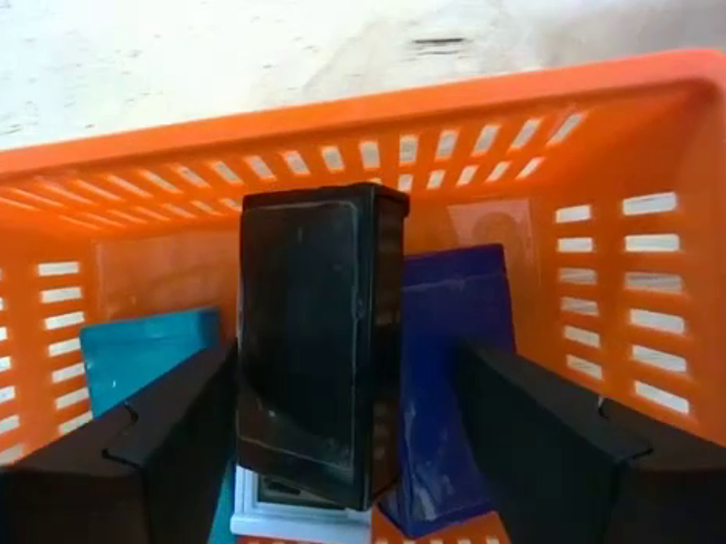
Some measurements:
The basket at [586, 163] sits 0.065 meters from the gripper's fingertips.
